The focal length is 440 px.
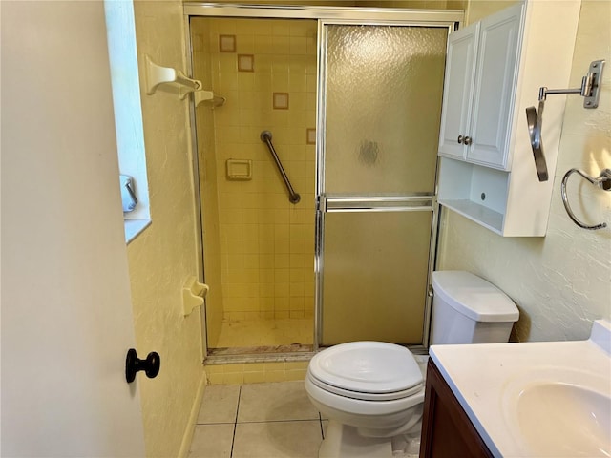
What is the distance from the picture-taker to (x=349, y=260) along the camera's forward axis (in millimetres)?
2223

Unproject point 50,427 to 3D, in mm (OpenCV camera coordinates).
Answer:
(-294, 229, 502)

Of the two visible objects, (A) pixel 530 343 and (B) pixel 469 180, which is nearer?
(A) pixel 530 343

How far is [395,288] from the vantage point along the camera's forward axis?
7.52 feet

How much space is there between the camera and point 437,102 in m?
2.06

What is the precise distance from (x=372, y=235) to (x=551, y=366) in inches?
47.5

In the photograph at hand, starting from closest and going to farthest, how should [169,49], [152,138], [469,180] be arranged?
1. [152,138]
2. [169,49]
3. [469,180]

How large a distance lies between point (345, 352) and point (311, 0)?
1891 millimetres

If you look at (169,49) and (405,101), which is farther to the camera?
(405,101)

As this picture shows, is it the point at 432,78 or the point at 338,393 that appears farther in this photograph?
the point at 432,78

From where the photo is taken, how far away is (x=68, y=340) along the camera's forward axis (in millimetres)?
544

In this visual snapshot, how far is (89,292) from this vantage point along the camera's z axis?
60cm

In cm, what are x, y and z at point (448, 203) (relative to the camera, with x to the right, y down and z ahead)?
(63, -11, 193)

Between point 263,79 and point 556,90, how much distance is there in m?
1.79

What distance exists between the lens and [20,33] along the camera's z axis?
444 mm

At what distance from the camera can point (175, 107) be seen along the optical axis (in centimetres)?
168

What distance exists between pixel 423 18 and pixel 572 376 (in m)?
1.59

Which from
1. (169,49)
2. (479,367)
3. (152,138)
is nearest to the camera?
(479,367)

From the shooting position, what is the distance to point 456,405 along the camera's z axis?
0.99 m

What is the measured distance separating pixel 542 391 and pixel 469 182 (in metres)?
1.14

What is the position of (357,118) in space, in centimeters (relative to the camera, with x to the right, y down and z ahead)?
(24, -52, 204)

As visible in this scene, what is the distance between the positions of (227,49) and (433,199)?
1481mm

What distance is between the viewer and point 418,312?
2.35 m
